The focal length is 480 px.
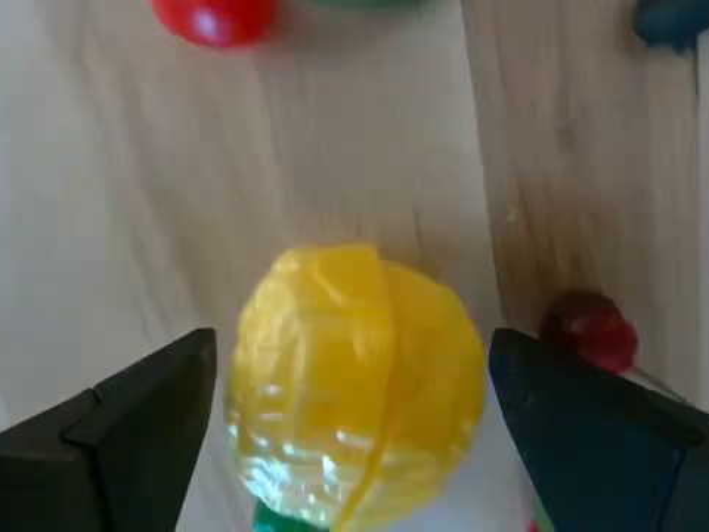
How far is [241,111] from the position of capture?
0.103 meters

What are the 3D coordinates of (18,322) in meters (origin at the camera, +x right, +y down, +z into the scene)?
(-0.089, 0.015, 0.119)

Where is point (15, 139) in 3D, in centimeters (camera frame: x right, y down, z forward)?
(-8.0, -3.0, 10.6)

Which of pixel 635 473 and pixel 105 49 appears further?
pixel 105 49

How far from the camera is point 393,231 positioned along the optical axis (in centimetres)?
11.0

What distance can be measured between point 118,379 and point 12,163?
6.9 centimetres

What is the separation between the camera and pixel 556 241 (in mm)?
110

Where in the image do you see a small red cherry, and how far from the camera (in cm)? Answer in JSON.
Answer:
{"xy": [587, 328], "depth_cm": 10.1}

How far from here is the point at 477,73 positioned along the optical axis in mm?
101

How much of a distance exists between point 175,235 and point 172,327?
0.024 metres

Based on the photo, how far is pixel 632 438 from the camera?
0.069m

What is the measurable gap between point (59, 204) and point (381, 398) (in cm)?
9.0

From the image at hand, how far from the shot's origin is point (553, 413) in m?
0.086

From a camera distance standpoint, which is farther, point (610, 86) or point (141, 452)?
point (610, 86)

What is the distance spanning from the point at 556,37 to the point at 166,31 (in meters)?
0.080

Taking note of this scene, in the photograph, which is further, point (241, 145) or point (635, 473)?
point (241, 145)

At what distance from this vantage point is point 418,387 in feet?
0.267

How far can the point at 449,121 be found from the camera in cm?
10.3
